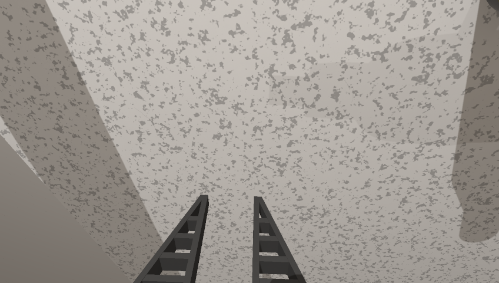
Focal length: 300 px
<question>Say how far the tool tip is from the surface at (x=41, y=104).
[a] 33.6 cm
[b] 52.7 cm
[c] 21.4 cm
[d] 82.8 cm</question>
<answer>c</answer>
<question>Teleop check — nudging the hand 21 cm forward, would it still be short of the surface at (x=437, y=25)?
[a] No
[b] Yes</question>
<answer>a</answer>
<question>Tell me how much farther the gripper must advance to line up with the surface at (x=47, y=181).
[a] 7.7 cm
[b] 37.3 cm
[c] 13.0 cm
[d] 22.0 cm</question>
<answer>c</answer>
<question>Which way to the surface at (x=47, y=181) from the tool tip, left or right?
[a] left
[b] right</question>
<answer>a</answer>
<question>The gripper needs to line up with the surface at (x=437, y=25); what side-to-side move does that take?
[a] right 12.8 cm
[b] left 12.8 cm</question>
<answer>a</answer>
